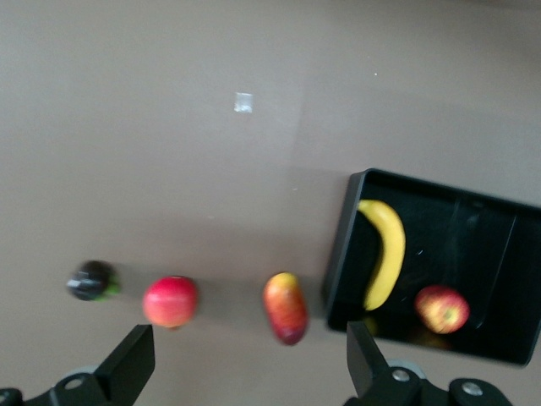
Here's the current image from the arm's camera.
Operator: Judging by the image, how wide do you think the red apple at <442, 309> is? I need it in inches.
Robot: 2.9 inches
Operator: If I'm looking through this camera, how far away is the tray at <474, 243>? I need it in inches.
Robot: 22.3 inches
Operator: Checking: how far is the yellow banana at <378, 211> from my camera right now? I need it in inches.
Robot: 20.5 inches
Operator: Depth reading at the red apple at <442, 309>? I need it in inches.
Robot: 20.3 inches
